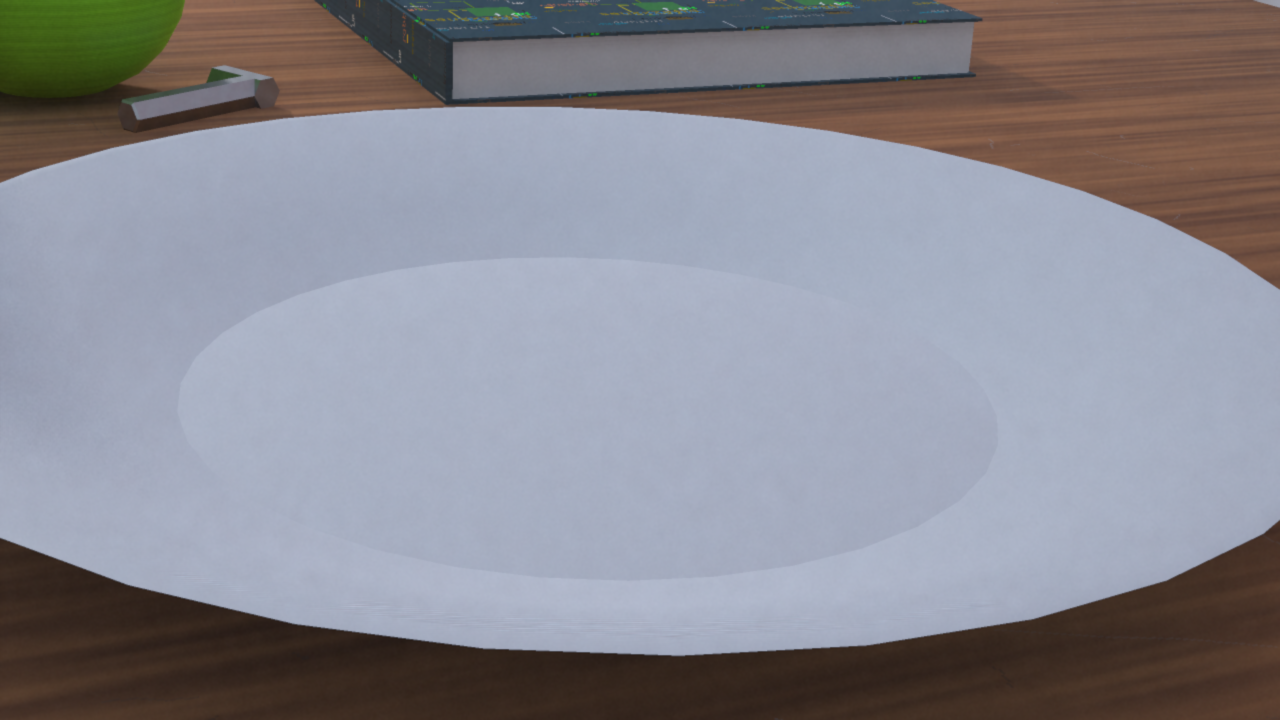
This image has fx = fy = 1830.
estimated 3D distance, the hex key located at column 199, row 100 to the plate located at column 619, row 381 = 204 millimetres
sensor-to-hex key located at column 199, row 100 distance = 466 millimetres
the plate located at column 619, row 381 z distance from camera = 308 millimetres
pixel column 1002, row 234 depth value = 357 millimetres
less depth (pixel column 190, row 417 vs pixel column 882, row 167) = pixel column 190, row 417
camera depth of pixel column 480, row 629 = 196 millimetres
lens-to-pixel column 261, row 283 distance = 339 millimetres
